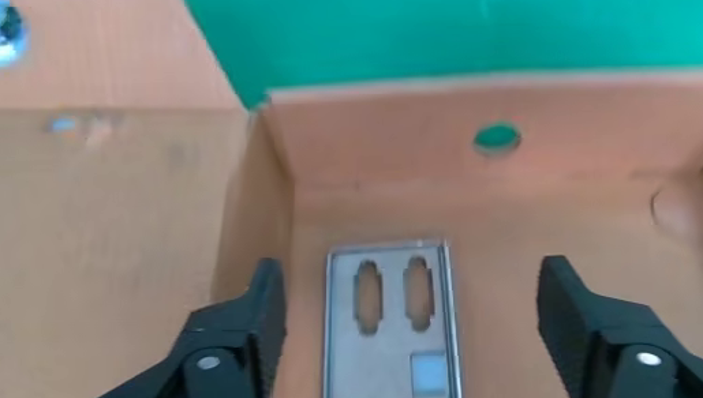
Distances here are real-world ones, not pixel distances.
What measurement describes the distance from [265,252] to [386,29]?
6.31 inches

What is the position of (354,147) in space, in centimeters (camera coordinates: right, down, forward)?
(0.1, -2.0, 23.9)

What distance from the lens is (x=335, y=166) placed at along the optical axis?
0.25 meters

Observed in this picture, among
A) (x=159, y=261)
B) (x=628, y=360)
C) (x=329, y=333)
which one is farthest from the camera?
(x=329, y=333)

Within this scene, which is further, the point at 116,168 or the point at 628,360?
the point at 116,168

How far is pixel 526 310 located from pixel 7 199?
182 mm

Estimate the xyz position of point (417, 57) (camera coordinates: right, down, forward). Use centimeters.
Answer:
(3.3, -7.1, 30.6)

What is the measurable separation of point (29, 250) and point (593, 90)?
0.20 meters

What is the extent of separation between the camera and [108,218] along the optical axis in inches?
7.51

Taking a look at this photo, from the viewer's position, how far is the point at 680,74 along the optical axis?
213 millimetres

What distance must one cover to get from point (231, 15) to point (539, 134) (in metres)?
0.19

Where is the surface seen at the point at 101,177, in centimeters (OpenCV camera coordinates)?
(-8.3, -0.7, 20.1)

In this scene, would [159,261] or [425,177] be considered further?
[425,177]

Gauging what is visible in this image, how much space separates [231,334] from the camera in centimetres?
12.2

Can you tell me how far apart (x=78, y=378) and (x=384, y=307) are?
0.10m

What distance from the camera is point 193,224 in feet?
0.62

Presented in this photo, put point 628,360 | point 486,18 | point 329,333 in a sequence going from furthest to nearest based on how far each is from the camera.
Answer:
point 486,18 → point 329,333 → point 628,360

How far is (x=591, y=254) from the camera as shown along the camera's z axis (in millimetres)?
226

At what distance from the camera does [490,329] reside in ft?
0.69

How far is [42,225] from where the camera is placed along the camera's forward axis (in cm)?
19.1

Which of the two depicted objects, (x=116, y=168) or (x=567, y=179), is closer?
(x=116, y=168)

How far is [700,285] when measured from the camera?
0.21 meters

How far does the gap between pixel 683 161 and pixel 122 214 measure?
21.3cm
